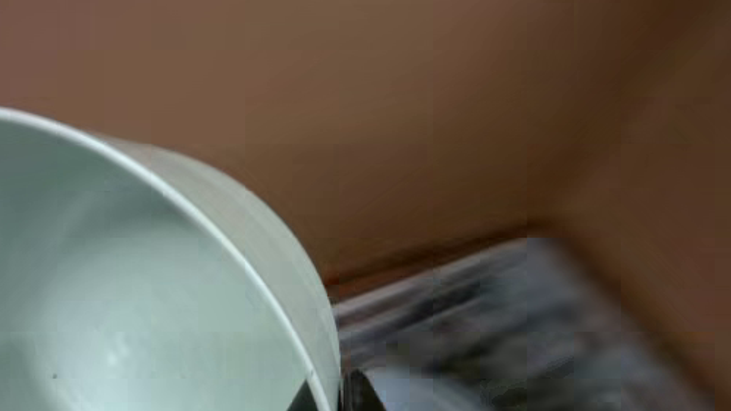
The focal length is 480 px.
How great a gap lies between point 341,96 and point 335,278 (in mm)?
214

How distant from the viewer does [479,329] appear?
18.97 inches

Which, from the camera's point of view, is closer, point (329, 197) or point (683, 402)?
point (329, 197)

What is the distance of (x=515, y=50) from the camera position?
1.281 feet

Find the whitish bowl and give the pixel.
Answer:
[44, 322]

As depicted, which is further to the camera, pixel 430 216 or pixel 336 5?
pixel 430 216

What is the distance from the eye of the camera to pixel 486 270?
0.520 m

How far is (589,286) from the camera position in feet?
1.822

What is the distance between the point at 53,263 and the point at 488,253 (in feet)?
1.481

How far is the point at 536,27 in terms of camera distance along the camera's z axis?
0.381 metres

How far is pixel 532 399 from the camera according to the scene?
0.450 m

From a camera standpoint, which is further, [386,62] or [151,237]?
[386,62]

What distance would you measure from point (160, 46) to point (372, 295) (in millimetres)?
277

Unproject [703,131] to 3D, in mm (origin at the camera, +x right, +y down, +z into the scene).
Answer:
(338, -74, 500)

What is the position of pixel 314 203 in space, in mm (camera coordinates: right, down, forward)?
(-45, -2, 415)

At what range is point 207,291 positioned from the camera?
0.137 m

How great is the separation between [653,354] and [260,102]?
0.483 meters

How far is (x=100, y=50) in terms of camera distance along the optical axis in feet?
0.796
